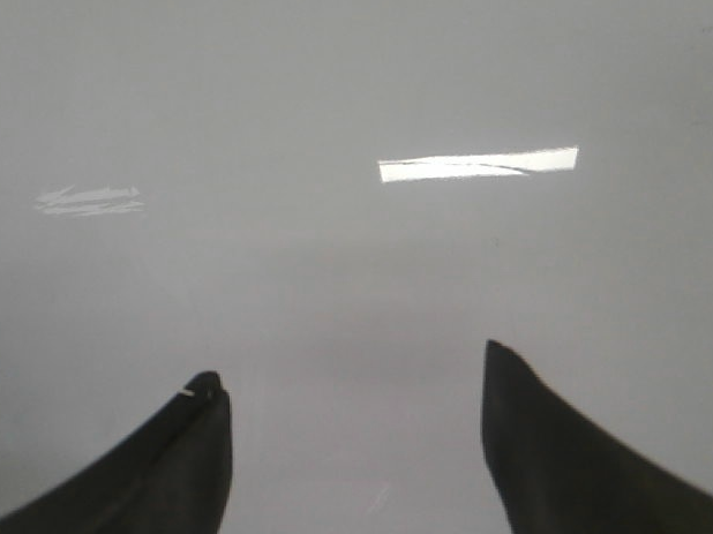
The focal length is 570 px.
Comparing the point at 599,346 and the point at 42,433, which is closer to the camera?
the point at 599,346

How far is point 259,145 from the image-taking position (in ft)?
1.333

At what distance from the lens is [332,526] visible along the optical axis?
43.2cm

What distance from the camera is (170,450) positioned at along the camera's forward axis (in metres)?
0.084

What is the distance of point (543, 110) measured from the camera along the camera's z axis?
37.9 centimetres

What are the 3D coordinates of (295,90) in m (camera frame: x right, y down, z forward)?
(-0.043, -0.125, 0.400)

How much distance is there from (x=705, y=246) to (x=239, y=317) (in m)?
0.321

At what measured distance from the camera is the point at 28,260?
437mm

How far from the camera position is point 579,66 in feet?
1.226

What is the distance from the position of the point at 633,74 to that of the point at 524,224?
0.117 metres

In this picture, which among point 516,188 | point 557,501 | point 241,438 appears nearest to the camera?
point 557,501

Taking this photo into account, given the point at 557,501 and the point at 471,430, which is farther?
the point at 471,430

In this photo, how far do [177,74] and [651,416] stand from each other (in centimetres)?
41.0

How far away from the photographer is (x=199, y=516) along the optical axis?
96 mm

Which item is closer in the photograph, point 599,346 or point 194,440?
point 194,440

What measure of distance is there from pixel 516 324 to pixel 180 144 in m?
0.272

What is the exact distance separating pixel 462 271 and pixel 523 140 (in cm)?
9.7

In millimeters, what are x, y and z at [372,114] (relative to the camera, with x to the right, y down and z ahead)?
(11, -106, 394)

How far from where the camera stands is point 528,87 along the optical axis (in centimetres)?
37.9

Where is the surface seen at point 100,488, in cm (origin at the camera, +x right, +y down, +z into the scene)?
(-3.3, 2.9, 7.4)

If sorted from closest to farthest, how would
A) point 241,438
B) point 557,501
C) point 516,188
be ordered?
point 557,501
point 516,188
point 241,438

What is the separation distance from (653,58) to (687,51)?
0.067 feet

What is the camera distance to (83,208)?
16.82 inches
